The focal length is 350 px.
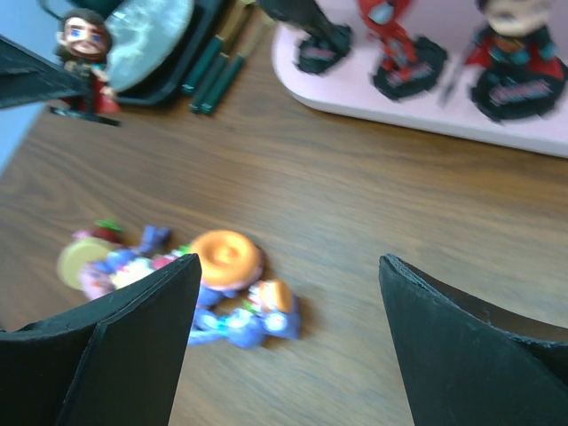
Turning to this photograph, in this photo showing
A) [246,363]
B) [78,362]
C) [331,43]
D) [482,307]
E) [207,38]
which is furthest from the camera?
[207,38]

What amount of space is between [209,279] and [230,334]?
4.5 centimetres

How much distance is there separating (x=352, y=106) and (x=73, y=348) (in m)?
0.268

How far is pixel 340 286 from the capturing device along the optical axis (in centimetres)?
26.7

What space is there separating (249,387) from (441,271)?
0.169m

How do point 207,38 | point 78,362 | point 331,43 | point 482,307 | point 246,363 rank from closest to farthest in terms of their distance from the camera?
point 78,362 < point 482,307 < point 246,363 < point 331,43 < point 207,38

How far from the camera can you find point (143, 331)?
0.093 meters

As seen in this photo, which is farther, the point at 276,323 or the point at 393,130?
the point at 393,130

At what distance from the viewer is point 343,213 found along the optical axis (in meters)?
0.288

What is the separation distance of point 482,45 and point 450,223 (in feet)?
0.381

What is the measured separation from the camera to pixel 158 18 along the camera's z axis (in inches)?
21.03

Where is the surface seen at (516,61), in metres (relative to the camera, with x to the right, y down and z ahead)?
(0.136, -0.094, 0.207)

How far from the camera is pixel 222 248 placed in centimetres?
29.3

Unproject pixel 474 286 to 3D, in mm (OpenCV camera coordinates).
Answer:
(120, 44, 227)

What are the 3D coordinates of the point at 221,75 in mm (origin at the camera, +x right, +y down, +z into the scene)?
(-84, -173, 421)

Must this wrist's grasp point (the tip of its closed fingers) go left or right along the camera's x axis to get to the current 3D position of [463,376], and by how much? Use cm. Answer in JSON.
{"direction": "right", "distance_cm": 3.9}

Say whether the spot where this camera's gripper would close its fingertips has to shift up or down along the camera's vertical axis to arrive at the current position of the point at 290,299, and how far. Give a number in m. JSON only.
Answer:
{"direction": "down", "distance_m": 0.042}

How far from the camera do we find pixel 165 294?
109 mm

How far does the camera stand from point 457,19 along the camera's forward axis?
0.888ft

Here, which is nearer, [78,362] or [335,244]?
[78,362]

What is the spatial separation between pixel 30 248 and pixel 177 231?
272mm

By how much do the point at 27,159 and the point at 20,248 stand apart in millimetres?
178

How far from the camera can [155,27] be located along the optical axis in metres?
0.530

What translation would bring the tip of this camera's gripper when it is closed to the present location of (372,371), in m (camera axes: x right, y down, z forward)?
(0.057, 0.086, 0.087)

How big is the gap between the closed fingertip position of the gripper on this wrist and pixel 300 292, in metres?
0.137

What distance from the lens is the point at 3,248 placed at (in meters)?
0.514

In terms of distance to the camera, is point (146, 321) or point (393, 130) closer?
point (146, 321)
